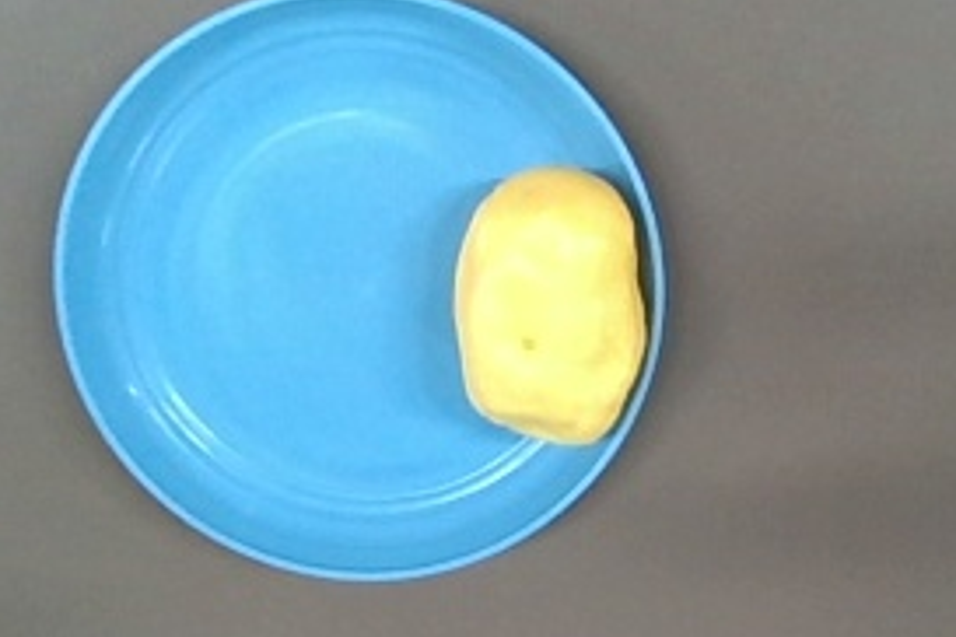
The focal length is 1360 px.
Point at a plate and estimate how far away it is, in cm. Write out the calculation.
Location: (274, 190)
Edges: (57, 281), (663, 281)
Size in the image = 663 - 57 = 606 px
Actual size: about 20.0 cm
Distance = focal length * actual size / size in the image = 1360 * 20.0 / 606 = 44.9 cm
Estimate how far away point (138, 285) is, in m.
0.459
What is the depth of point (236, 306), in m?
0.465
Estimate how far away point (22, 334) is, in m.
0.471
